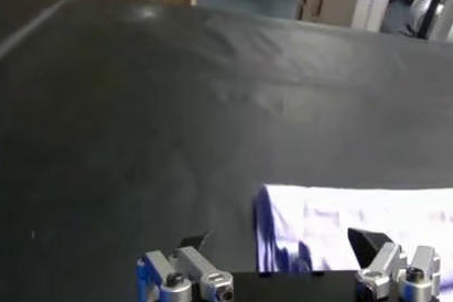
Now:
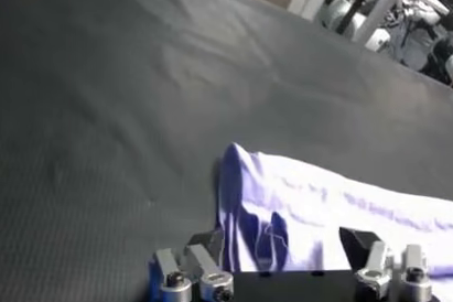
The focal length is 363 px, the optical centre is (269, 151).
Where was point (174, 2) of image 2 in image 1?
[224, 45]
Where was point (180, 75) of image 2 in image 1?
[227, 97]
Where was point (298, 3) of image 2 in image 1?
[360, 16]
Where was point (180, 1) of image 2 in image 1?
[228, 43]
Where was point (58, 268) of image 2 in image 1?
[144, 225]
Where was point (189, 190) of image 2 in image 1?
[232, 174]
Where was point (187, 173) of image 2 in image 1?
[231, 163]
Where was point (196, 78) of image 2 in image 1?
[241, 97]
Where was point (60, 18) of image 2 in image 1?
[142, 76]
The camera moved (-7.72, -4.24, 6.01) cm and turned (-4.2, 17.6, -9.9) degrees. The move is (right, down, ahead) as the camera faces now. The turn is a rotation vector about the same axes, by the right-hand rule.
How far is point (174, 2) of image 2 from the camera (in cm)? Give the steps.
In image 1: (224, 45)
Lens distortion: small
Without the rotation = (224, 45) rotated by (4.2, -17.6, 9.9) degrees = (124, -12)
Parallax in x = 124 - 174 = -50 px
Pixels from centre = 124 - 269 = -145 px
Depth = (focal length * move right - pixels from centre * move ahead) / parallax = (363 * (-7.72) - (-145) * 6.01) / (-50) = (-2802.36 - (-871.45)) / (-50) = -1930.91 / (-50) = 38.6 cm
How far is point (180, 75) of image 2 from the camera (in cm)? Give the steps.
In image 1: (227, 97)
Lens distortion: small
Without the rotation = (227, 97) rotated by (4.2, -17.6, 9.9) degrees = (119, 46)
Parallax in x = 119 - 180 = -61 px
Pixels from centre = 119 - 269 = -150 px
Depth = (focal length * move right - pixels from centre * move ahead) / parallax = (363 * (-7.72) - (-150) * 6.01) / (-61) = (-2802.36 - (-901.5)) / (-61) = -1900.86 / (-61) = 31.2 cm
